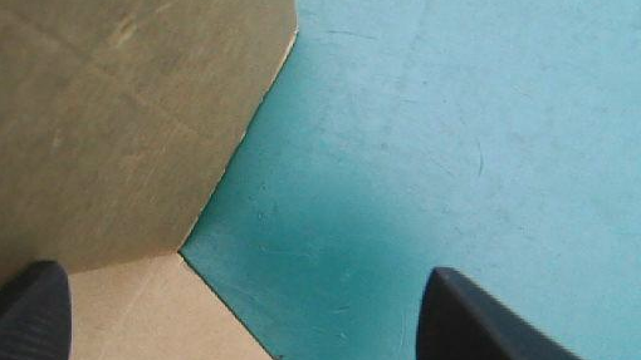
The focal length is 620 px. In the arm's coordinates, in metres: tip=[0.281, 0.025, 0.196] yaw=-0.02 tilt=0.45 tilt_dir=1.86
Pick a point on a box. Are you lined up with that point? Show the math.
Box: at (89, 99)
Going straight down, the gripper lands at: (283, 250)
Gap right in the picture ≈ -0.023 m
Gap up in the picture ≈ 0.038 m
Picture right, in the arm's axes = (cos(yaw), sin(yaw)) = (cos(-0.02), sin(-0.02)) = (1.000, -0.020)
Picture up, in the arm's axes = (-sin(yaw), cos(yaw)) = (0.020, 1.000)
Move = gap right × picture right + gap up × picture up = -0.023 × (1.000, -0.020) + 0.038 × (0.020, 1.000) = (-0.022, 0.038) m
Goal = tip + move = (0.281, 0.025) + (-0.022, 0.038) = (0.259, 0.063) m
Distance to move = √((-0.022)² + 0.038²) = 0.044 m
Lined up (within 0.02 m)? 0.044 ≥ 0.02, so no
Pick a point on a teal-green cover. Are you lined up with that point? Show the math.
Teal-green cover: at (440, 62)
Going straight down, the gripper lands at: (283, 250)
Gap right in the picture ≈ 0.059 m
Gap up in the picture ≈ 0.072 m
Picture right, in the arm's axes = (cos(yaw), sin(yaw)) = (cos(-0.02), sin(-0.02)) = (1.000, -0.020)
Picture up, in the arm's axes = (-sin(yaw), cos(yaw)) = (0.020, 1.000)
Move = gap right × picture right + gap up × picture up = 0.059 × (1.000, -0.020) + 0.072 × (0.020, 1.000) = (0.060, 0.071) m
Goal = tip + move = (0.281, 0.025) + (0.060, 0.071) = (0.341, 0.096) m
Distance to move = √(0.060² + 0.071²) = 0.093 m
Lined up (within 0.02 m)? 0.093 ≥ 0.02, so no
